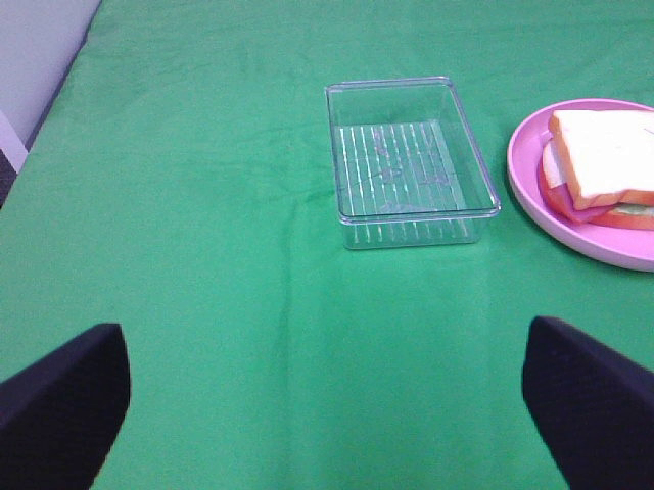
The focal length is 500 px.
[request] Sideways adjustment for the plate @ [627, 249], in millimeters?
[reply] Right by 264 millimeters
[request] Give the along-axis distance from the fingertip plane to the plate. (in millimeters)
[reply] ~295 millimeters
